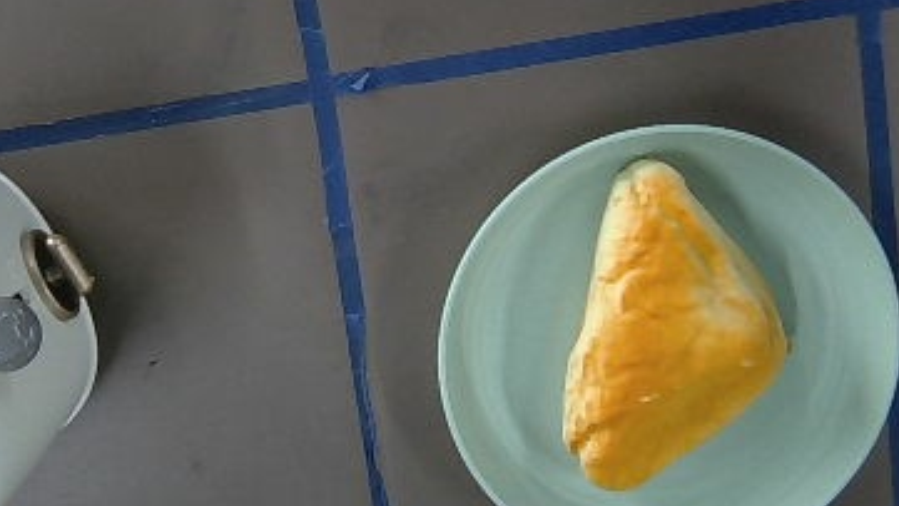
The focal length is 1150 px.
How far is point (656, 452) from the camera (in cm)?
49.2
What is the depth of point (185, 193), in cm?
50.9
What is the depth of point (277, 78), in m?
0.501
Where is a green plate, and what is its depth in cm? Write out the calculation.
Location: (753, 484)
Edges: (442, 386), (896, 306)
Size in the image = √((896 − 442)² + (386 − 306)²) = 461 px
Actual size ≈ 20.2 cm
Depth = focal length × actual size ÷ size in the image = 1150 × 20.2 ÷ 461 = 50.4 cm
